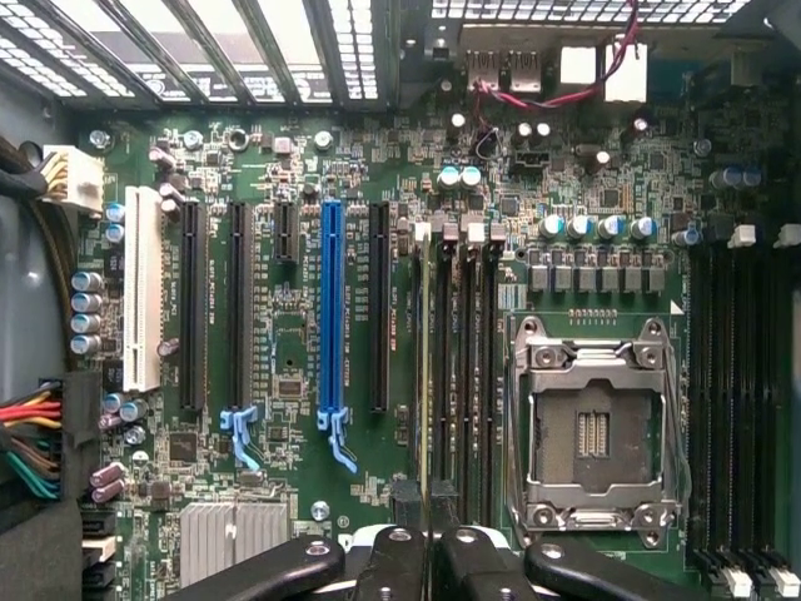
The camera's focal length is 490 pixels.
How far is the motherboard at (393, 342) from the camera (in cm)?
21.7
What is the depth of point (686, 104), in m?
0.222
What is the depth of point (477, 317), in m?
0.219
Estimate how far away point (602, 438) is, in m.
0.219
